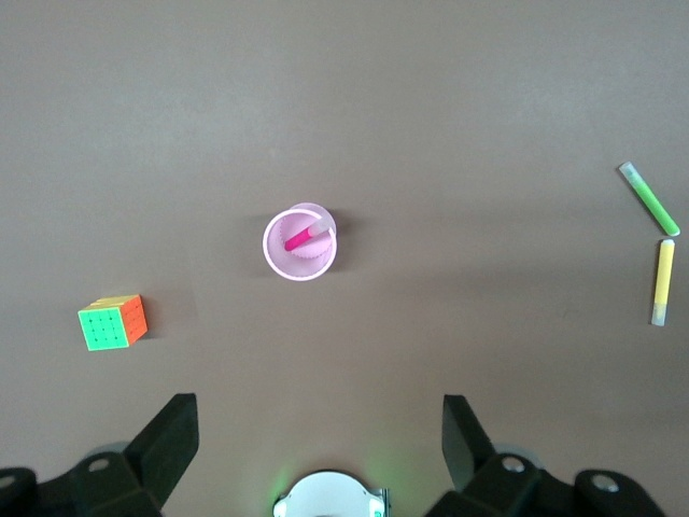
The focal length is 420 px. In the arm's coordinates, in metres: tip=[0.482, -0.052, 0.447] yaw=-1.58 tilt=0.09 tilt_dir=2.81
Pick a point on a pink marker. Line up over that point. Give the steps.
Pink marker: pixel (321, 225)
Spot straight below the gripper: (349, 252)
Error right in the image ≈ -0.029 m
Error up in the image ≈ 0.049 m
Image right, in the arm's axes = (cos(yaw), sin(yaw)) = (cos(-1.58), sin(-1.58)) = (-0.009, -1.000)
Image up, in the arm's axes = (-sin(yaw), cos(yaw)) = (1.000, -0.009)
Move = error right * image right + error up * image up = -0.029 * (-0.009, -1.000) + 0.049 * (1.000, -0.009) = (0.049, 0.029) m
Goal = tip + move = (0.482, -0.052) + (0.049, 0.029) = (0.531, -0.023) m
Distance to move = sqrt(0.049^2 + 0.029^2) = 0.057 m
Lined up before moving (within 0.02 m)? 0.057 >= 0.02, so no
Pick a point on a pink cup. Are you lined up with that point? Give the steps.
Pink cup: pixel (303, 264)
Spot straight below the gripper: (349, 252)
Error right in the image ≈ -0.064 m
Error up in the image ≈ -0.010 m
Image right, in the arm's axes = (cos(yaw), sin(yaw)) = (cos(-1.58), sin(-1.58)) = (-0.009, -1.000)
Image up, in the arm's axes = (-sin(yaw), cos(yaw)) = (1.000, -0.009)
Move = error right * image right + error up * image up = -0.064 * (-0.009, -1.000) + (-0.010) * (1.000, -0.009) = (-0.009, 0.064) m
Goal = tip + move = (0.482, -0.052) + (-0.009, 0.064) = (0.473, 0.012) m
Distance to move = sqrt((-0.009)^2 + 0.064^2) = 0.065 m
Lined up (within 0.02 m)? 0.065 >= 0.02, so no
